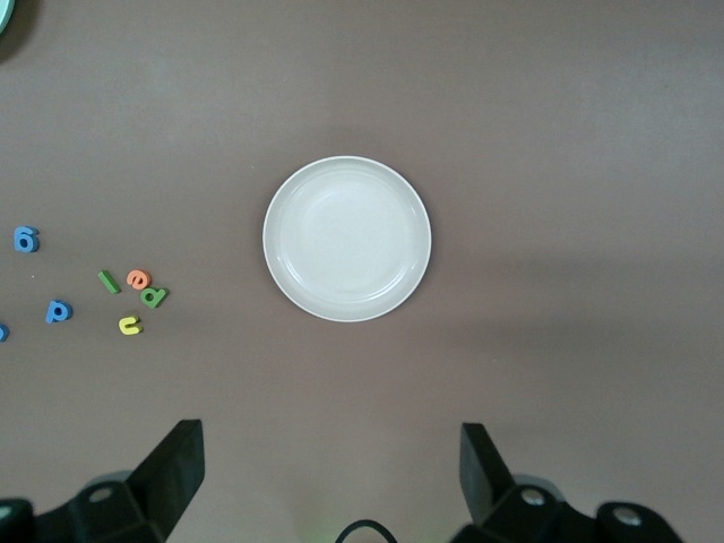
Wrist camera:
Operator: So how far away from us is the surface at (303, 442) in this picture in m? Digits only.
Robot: 0.616
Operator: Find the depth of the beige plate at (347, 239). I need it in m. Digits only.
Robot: 0.538
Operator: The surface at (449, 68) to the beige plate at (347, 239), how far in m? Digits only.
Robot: 0.228
